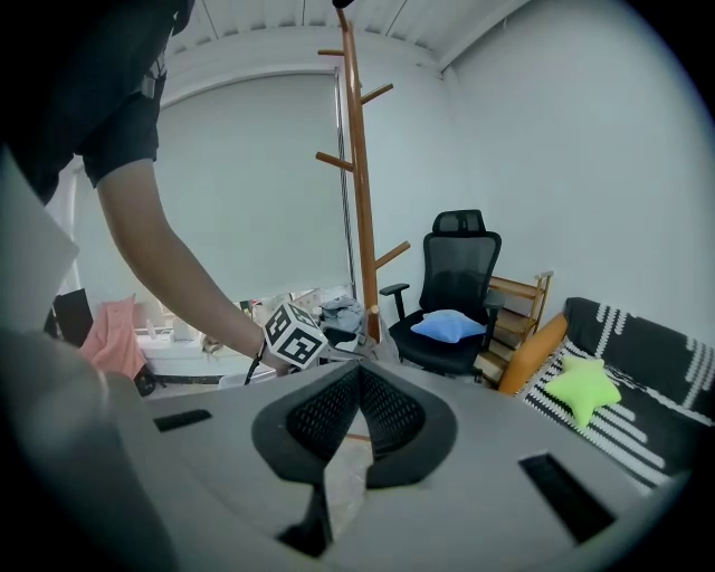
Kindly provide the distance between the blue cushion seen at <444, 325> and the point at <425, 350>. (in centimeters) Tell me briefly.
My estimate is 17.7 cm.
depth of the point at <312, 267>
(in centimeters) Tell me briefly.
About 137.7 cm.
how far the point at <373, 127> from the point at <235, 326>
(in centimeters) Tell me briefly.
My estimate is 145.9 cm.
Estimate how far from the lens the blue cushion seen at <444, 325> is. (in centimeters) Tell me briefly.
It's 79.3 cm away.
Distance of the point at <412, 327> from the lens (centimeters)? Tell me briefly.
88.1 cm.
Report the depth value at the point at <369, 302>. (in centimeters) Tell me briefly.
About 39.4 cm from the camera.
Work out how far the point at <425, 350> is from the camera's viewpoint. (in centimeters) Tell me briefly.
I'd estimate 85.2 cm.
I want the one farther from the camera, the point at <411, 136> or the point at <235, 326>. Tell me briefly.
The point at <411, 136>, I'd say.
